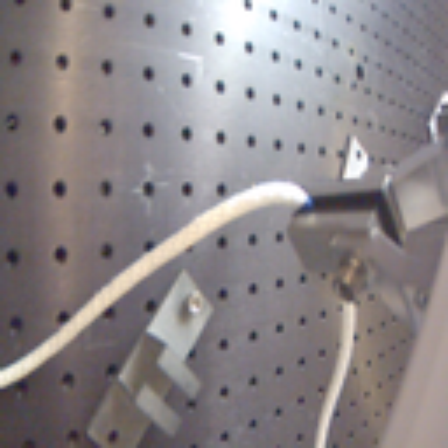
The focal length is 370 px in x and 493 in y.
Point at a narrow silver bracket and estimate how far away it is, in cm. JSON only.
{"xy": [134, 400], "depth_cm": 16.4}
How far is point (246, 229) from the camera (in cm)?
23.8
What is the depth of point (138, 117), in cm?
19.2
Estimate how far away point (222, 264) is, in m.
0.23
